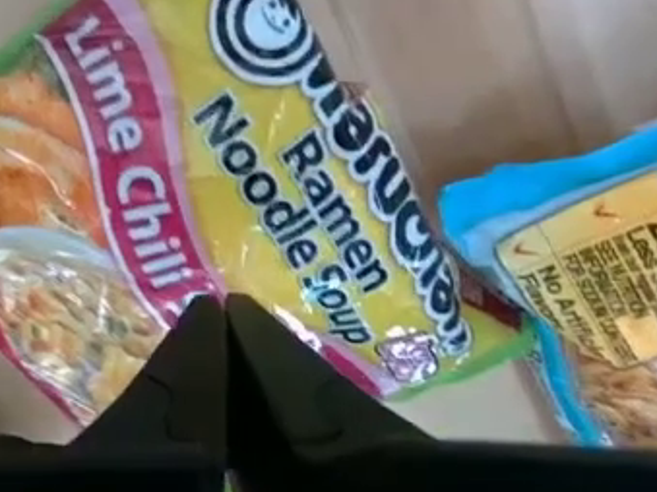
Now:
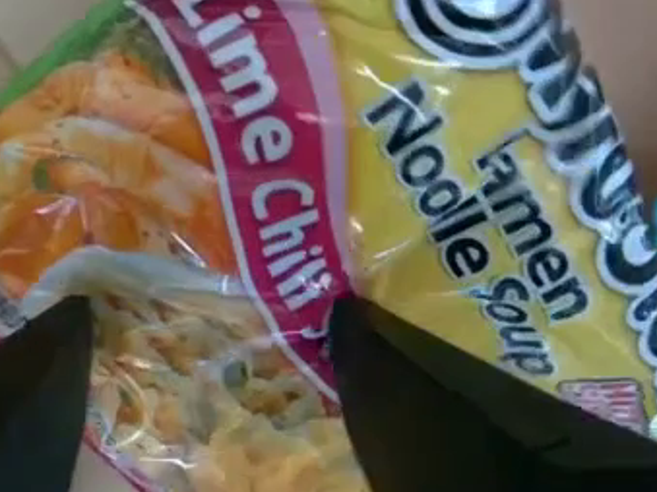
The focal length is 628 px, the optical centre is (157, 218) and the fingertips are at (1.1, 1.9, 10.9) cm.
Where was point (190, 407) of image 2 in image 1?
[87, 345]
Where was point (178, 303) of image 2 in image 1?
[68, 267]
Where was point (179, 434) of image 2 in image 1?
[79, 361]
